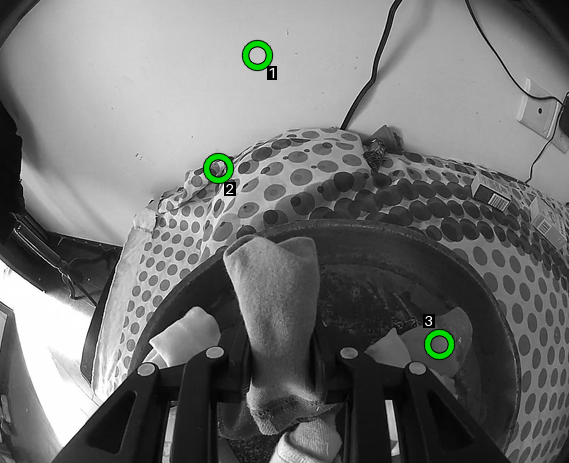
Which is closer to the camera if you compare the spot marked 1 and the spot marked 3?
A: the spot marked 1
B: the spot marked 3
B
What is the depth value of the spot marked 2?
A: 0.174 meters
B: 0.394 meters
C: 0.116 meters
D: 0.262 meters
B
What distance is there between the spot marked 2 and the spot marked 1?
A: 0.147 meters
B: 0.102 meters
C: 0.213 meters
C
